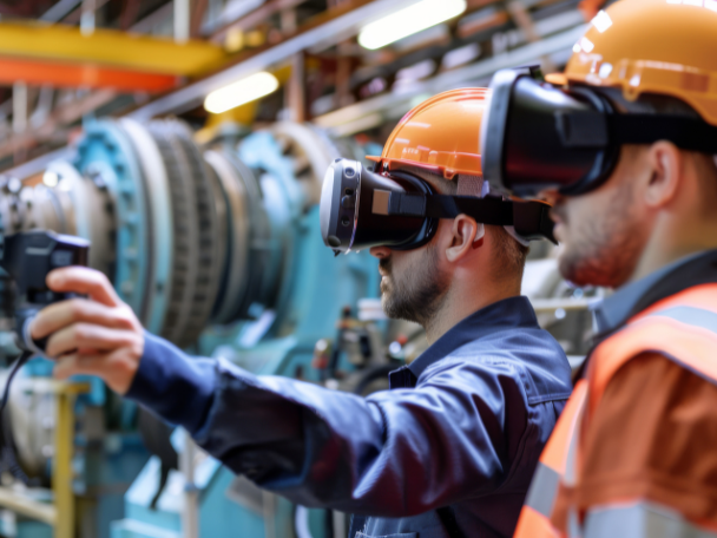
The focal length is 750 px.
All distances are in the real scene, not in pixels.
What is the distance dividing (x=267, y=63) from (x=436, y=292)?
426 cm

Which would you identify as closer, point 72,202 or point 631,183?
point 631,183

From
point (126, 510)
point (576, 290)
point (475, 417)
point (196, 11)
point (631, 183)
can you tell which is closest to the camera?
point (631, 183)

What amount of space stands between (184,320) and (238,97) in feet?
8.99

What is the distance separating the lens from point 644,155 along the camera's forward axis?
31.0 inches

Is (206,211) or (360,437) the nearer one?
(360,437)

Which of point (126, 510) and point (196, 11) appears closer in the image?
point (126, 510)

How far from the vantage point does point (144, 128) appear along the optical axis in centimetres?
406

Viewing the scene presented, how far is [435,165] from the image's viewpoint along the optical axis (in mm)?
1371

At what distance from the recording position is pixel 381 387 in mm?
3061

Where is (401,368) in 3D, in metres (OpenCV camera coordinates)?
(0.08, 0.19, 1.42)

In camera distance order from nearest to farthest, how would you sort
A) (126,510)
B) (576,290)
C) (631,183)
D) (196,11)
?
(631,183) < (576,290) < (126,510) < (196,11)

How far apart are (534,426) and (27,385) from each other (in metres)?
3.39

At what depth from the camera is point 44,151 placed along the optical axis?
11.1 m

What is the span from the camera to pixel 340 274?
403cm

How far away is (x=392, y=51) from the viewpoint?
22.7 ft

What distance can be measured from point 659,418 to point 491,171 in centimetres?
36

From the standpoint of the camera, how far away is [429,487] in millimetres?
925

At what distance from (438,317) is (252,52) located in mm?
4358

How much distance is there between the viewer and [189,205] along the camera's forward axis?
3.75 m

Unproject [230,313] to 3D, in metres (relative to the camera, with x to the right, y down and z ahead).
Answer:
(-0.71, 0.24, 4.12)

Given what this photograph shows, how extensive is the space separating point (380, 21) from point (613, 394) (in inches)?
159

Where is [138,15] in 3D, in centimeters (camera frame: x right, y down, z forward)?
(-332, -382, 1126)
